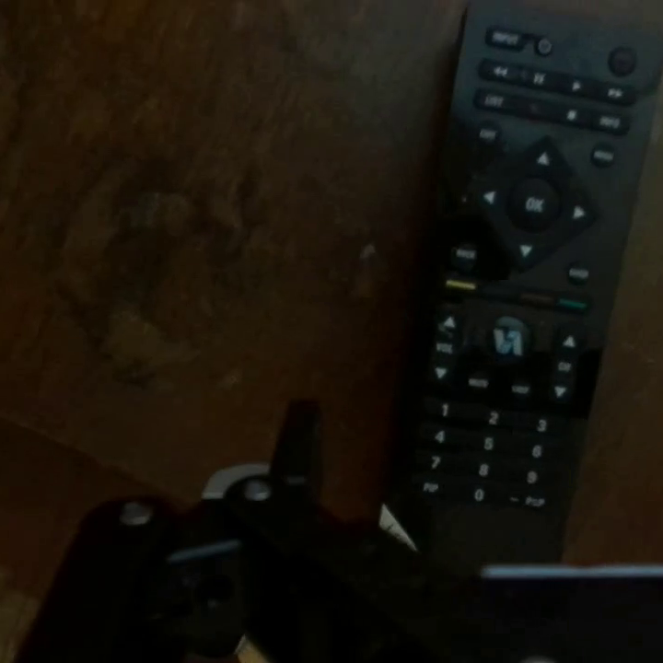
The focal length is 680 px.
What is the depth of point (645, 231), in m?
0.21
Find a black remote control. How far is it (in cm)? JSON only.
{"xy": [559, 72], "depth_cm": 17.6}
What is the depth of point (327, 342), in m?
0.21
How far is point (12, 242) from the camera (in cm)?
20.3
